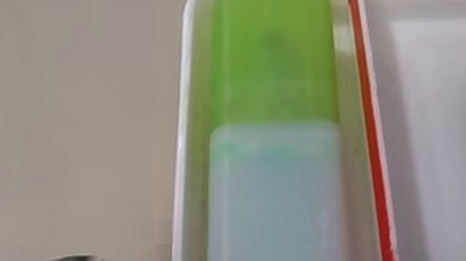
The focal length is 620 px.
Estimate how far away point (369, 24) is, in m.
0.16
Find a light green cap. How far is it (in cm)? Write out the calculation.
Pixel: (274, 42)
Edge pixels: (214, 60), (333, 54)
Span in pixels = sqrt((333 - 214)^2 + (60 - 54)^2) = 119 px
Physical span ≈ 2.6 cm
Distance from the camera = focal length * physical span / span in pixels = 620 * 2.6 / 119 = 13.5 cm
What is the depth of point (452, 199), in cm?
13.9
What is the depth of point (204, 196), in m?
0.13
